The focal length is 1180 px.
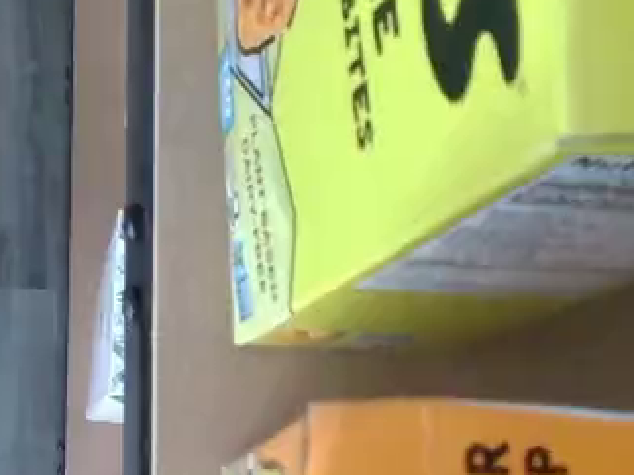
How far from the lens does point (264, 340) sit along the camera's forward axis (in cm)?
25.0

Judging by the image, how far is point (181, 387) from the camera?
259mm

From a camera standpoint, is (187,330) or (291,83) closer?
(291,83)

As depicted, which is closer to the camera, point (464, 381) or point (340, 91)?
point (340, 91)

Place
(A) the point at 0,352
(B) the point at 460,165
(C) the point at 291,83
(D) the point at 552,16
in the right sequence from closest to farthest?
1. (D) the point at 552,16
2. (B) the point at 460,165
3. (C) the point at 291,83
4. (A) the point at 0,352

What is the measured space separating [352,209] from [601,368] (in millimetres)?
121

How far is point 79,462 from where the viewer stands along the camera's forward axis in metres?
0.87

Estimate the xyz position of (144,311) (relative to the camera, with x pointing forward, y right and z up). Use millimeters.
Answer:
(278, -41, -17)

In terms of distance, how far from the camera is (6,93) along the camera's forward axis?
3.279ft

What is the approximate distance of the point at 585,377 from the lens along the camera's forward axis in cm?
28.3

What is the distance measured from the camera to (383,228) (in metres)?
0.17

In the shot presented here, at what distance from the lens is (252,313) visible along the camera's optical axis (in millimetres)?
246

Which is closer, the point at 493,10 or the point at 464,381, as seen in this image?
the point at 493,10

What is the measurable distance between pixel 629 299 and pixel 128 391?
127 millimetres

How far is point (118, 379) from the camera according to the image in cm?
70.6

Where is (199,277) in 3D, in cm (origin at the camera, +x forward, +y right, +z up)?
(26.5, -2.7, -0.9)

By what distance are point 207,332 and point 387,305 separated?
0.06 metres

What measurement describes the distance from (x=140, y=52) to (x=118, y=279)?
0.42 meters

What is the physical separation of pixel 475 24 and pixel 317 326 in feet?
0.33

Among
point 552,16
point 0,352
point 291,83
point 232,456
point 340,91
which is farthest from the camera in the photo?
point 0,352

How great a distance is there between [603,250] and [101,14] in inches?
32.77

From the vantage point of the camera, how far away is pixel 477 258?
6.94 inches

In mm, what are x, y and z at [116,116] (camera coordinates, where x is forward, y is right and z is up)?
(935, -159, 96)
